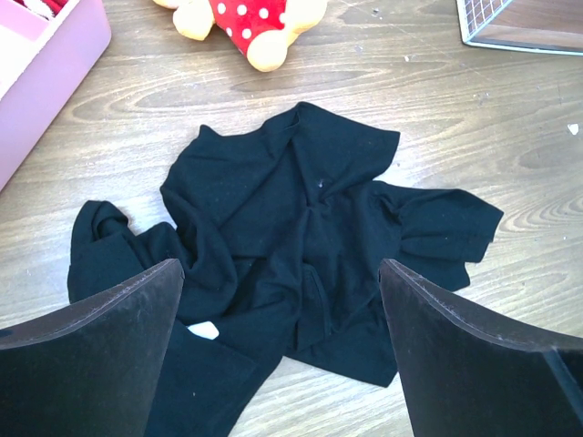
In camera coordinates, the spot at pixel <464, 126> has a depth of 42.2 centimetres.
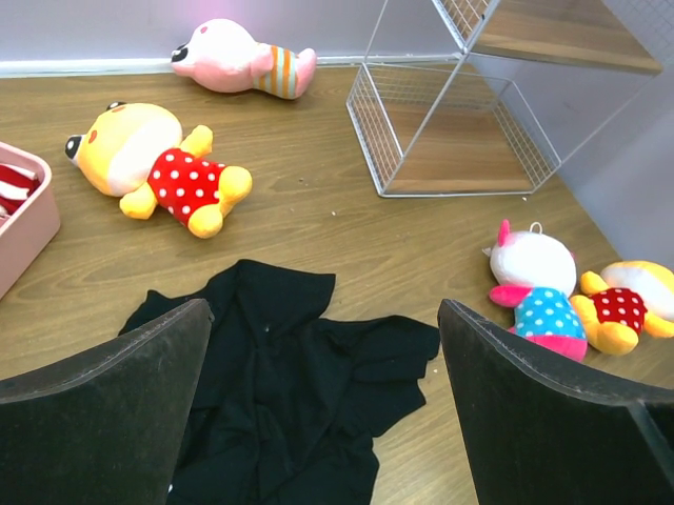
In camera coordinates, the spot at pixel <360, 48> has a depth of 76.0 centimetres.
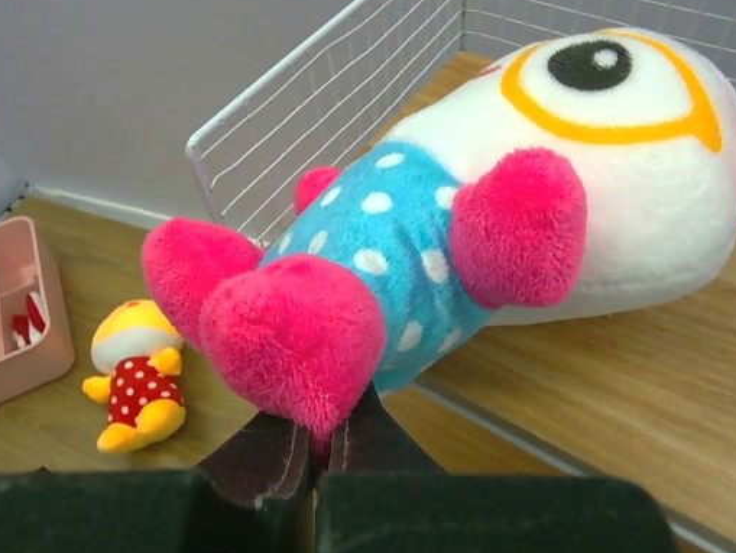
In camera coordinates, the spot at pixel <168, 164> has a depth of 75.1 centimetres.
